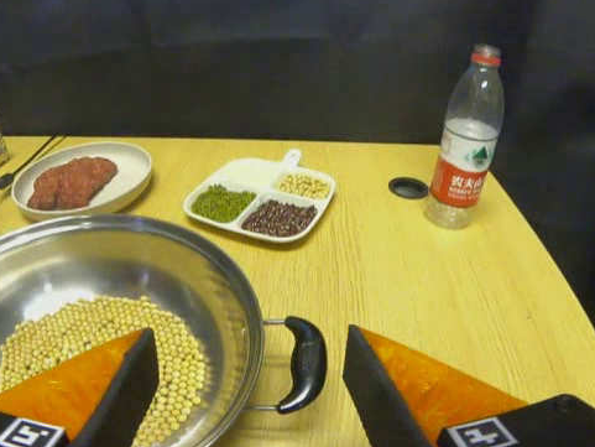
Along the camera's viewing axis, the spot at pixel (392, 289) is 0.374 m out.
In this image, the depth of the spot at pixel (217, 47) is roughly 0.580 m.
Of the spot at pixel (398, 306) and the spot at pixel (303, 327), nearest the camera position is the spot at pixel (303, 327).
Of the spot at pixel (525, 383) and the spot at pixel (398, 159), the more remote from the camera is the spot at pixel (398, 159).
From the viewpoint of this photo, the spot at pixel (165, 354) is 0.281 m away.
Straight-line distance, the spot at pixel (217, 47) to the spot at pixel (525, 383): 0.653 m.
